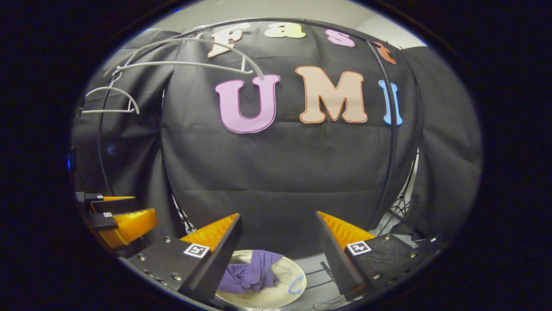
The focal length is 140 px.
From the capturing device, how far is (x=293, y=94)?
1.737ft

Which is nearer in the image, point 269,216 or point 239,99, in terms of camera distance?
point 239,99

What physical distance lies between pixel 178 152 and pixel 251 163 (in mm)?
383

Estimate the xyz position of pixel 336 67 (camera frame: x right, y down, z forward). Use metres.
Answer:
(0.288, -0.505, 0.484)

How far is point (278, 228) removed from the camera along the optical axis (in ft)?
2.14

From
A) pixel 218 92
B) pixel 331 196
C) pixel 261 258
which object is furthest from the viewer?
pixel 331 196

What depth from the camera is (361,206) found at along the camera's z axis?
2.089 feet

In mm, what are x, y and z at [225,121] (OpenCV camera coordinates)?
(-230, -183, 550)

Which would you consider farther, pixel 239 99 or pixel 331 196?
pixel 331 196

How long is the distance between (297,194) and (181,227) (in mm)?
792

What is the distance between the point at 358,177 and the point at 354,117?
32.9 centimetres

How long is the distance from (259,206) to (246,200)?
2.84 inches

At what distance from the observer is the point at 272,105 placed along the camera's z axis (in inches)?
21.48

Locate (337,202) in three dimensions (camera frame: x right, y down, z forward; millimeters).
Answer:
(308, 257, 628)

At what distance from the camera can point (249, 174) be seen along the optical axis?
60.0 centimetres

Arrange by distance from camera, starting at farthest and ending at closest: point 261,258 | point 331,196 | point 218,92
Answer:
point 331,196
point 218,92
point 261,258

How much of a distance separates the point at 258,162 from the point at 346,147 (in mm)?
406

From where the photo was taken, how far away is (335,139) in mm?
567

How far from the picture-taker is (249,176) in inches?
23.68

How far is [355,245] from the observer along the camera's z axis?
6.3 cm

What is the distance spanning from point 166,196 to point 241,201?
1.473 ft

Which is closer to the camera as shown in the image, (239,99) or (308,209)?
(239,99)

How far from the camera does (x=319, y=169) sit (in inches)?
23.46
